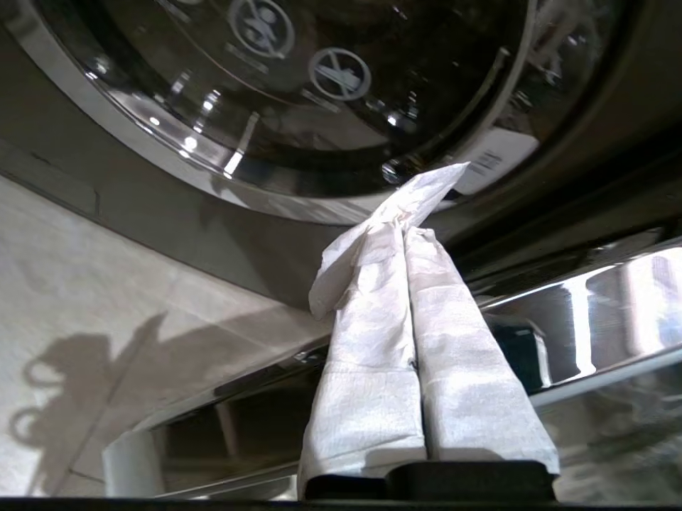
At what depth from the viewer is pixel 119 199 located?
738mm

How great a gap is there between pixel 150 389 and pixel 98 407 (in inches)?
3.17

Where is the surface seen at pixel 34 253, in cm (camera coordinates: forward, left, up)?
(79.0, 50.8, 0.4)

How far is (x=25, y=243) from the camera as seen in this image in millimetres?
789

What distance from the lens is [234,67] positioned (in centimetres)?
49.3

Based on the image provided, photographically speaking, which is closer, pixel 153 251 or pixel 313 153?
pixel 313 153

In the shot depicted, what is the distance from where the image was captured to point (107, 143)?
2.014ft

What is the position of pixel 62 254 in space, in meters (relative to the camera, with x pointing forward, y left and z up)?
(0.808, 0.473, 0.001)

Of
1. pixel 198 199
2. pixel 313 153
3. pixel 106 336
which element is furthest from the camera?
pixel 106 336

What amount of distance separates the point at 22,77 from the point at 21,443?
52.4cm

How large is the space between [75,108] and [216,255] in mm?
326

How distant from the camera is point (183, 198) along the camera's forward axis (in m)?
0.684

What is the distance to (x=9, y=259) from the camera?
0.770 meters

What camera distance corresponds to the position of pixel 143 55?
19.99 inches

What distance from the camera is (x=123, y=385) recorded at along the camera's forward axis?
2.597ft

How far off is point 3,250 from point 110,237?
157mm

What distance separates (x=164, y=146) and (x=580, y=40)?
465 mm

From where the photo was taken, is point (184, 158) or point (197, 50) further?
point (184, 158)

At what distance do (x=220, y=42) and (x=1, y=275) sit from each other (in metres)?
0.565

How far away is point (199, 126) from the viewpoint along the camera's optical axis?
58.1 centimetres

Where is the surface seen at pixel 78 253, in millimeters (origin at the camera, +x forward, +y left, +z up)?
(820, 452, 3)

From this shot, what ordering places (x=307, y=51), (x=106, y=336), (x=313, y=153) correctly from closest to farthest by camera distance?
(x=307, y=51) < (x=313, y=153) < (x=106, y=336)

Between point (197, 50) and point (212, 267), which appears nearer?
point (197, 50)
